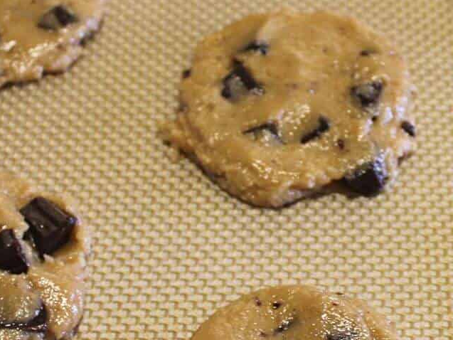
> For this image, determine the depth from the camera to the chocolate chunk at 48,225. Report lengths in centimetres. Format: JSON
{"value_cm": 39.7}
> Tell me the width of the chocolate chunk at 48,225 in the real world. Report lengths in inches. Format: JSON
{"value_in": 0.5}
